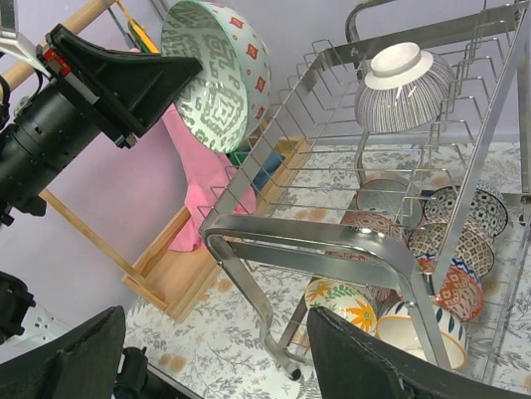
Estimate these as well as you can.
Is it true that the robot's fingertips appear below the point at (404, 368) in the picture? No.
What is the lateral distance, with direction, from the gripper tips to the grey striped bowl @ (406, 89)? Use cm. Maybe 19.8 centimetres to the right.
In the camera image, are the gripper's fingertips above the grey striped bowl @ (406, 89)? No.
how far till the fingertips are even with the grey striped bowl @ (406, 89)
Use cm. Approximately 30.4 centimetres.
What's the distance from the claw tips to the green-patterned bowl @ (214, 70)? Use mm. I estimate 260 millimetres.
